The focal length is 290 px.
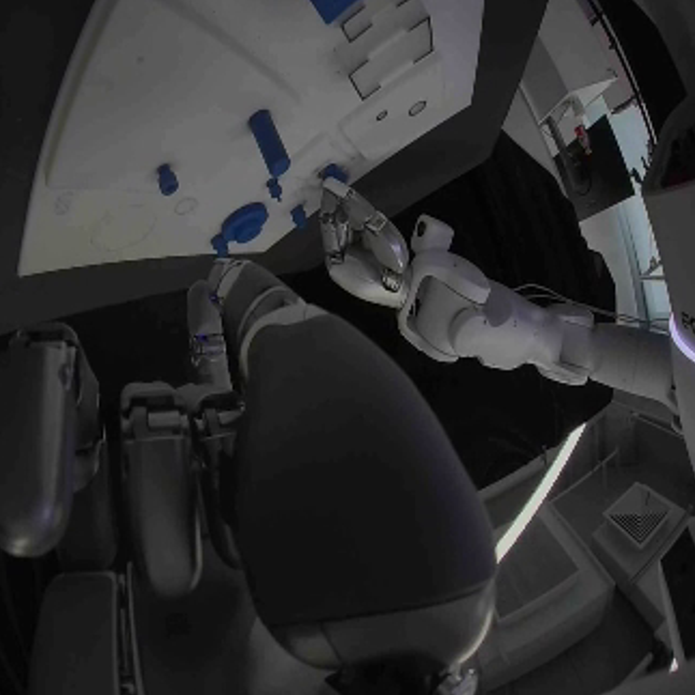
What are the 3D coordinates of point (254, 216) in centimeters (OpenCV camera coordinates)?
(-10.5, -12.6, 31.6)

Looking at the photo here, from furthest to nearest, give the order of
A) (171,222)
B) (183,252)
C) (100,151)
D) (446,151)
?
1. (446,151)
2. (183,252)
3. (171,222)
4. (100,151)

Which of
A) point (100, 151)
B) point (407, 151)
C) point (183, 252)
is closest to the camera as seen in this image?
point (100, 151)

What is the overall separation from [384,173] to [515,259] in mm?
1114

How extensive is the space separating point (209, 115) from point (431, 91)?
232 millimetres

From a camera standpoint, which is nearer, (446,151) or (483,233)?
(446,151)

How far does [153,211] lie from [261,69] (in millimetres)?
144

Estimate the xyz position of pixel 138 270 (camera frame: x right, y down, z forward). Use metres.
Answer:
(-0.244, -0.078, 0.277)

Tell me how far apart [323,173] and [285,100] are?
0.152 metres

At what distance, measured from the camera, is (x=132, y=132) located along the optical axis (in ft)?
0.366

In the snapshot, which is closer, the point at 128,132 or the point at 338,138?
the point at 128,132

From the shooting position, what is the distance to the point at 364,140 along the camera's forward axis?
11.63 inches

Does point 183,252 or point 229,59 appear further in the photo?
point 183,252

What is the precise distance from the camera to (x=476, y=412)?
1.146 meters

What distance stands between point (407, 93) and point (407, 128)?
75 mm

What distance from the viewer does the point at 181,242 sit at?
28.5 centimetres

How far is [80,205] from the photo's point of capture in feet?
0.446

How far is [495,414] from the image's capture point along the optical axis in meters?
1.169

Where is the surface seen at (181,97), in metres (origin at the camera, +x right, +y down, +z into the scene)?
(-0.083, -0.112, 0.117)

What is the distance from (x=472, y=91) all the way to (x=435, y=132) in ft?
0.295

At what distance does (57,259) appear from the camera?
157mm

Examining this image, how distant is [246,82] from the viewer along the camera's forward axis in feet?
0.448

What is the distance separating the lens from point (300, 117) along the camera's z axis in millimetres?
213
